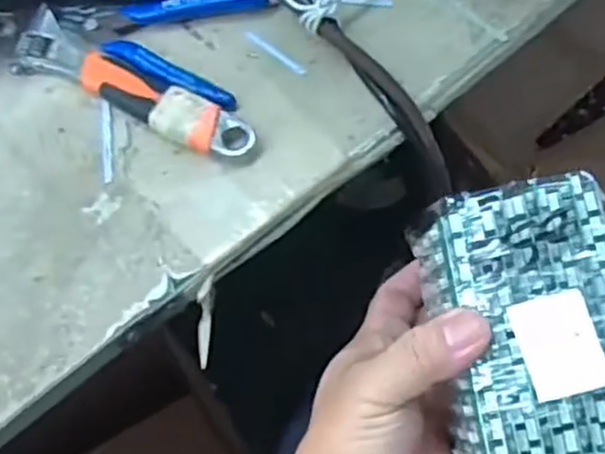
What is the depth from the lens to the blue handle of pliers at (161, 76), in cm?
43.0
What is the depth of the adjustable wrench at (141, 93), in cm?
42.1
